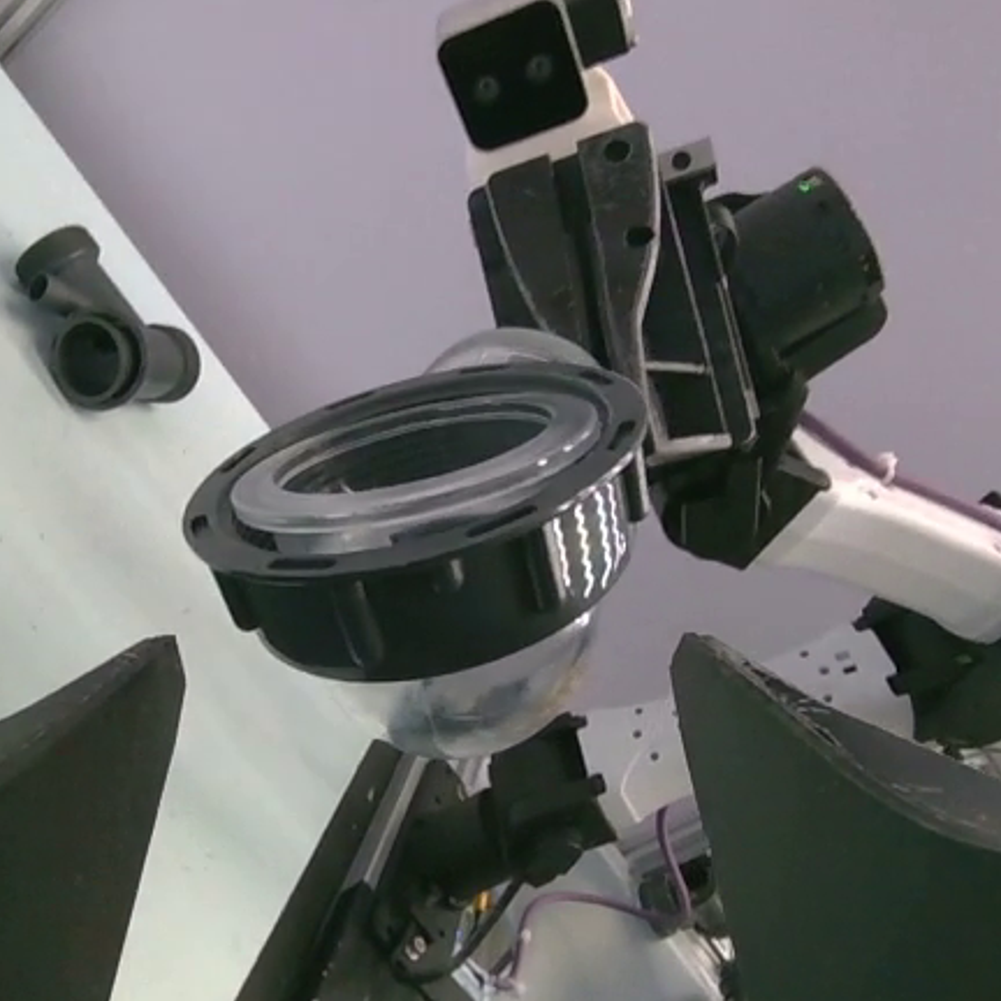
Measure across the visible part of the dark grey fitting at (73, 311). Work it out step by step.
Physical size: about 13.0 cm
Endpoints: (21, 256), (160, 401)
Size in pixels = sqrt((160 - 21)^2 + (401 - 256)^2) = 201 px
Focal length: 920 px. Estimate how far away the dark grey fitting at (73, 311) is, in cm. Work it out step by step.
Distance from the camera = focal length * physical size / size in pixels = 920 * 13.0 / 201 = 59.5 cm
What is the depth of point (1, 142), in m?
0.71
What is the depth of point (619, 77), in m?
0.76
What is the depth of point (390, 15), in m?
0.77
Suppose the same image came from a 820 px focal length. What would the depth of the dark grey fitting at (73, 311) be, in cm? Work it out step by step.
Distance from the camera = focal length * physical size / size in pixels = 820 * 13.0 / 201 = 53.0 cm
